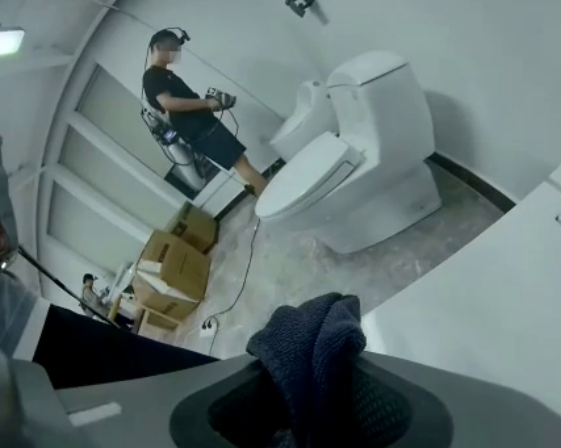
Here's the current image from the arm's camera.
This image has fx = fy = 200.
The actual distance between the surface at (263, 101) and the surface at (310, 208) is close to 74.1 inches.
The actual distance between the surface at (477, 296) and the surface at (375, 176) is close to 20.5 inches.
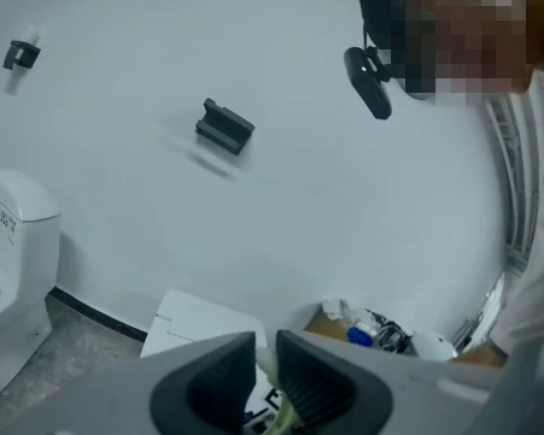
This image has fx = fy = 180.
The actual distance between the surface at (170, 229) and the surface at (206, 200) is close to 7.1 inches.
The actual distance between the surface at (297, 125) and the surface at (251, 235) is close to 17.5 inches.
